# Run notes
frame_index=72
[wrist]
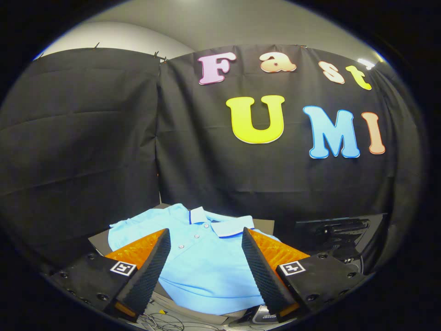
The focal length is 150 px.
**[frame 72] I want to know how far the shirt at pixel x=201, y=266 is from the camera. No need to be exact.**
18 cm.

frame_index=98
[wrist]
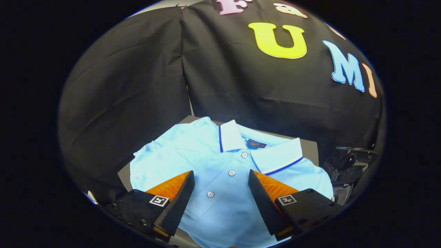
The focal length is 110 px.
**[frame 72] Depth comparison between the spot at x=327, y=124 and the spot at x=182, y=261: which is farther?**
The spot at x=327, y=124.

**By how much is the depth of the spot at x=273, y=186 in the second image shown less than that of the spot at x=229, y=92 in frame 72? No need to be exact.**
71 cm.

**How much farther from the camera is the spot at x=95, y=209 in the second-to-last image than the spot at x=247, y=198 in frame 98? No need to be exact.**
41 cm.

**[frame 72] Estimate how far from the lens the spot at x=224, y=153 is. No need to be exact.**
82 cm.

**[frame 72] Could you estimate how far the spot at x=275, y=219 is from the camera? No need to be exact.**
74 cm.

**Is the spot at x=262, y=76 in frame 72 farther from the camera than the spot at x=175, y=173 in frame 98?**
Yep.

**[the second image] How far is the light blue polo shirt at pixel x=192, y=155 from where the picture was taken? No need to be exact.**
19 cm.

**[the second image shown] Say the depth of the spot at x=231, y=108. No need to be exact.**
72 cm.

